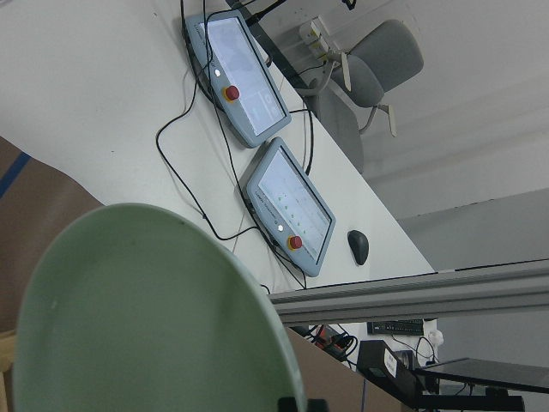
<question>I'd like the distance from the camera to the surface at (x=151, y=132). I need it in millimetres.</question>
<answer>Depth: 704 millimetres.</answer>
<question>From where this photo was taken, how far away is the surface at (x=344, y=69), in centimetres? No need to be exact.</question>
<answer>Approximately 182 centimetres.</answer>
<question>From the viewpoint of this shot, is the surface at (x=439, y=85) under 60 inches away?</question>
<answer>no</answer>
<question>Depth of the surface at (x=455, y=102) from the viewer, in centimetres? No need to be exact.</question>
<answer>I'd estimate 248 centimetres.</answer>
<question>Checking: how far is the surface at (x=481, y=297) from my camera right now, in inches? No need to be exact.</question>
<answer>Maybe 17 inches.</answer>
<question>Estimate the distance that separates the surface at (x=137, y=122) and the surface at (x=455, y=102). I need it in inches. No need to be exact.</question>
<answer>My estimate is 91 inches.</answer>
